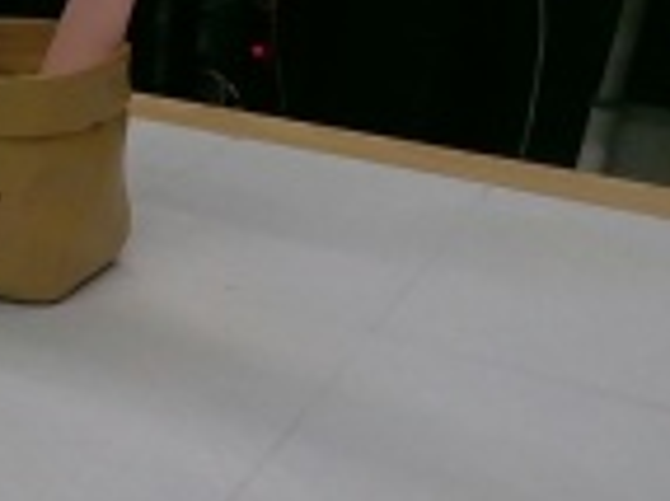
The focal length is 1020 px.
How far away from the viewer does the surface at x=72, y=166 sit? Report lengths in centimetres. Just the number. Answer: 31.6
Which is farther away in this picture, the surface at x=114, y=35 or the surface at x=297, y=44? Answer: surface at x=297, y=44
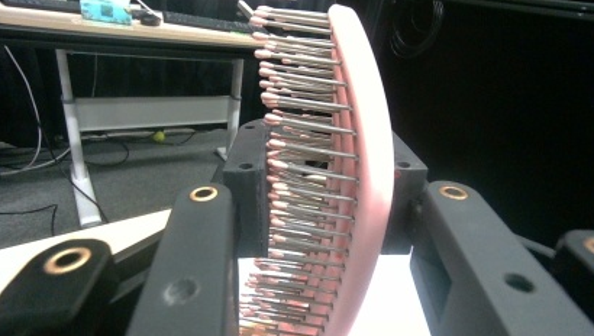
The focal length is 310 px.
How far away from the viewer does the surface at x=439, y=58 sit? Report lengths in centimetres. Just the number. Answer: 119.1
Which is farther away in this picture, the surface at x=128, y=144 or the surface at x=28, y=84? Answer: surface at x=128, y=144
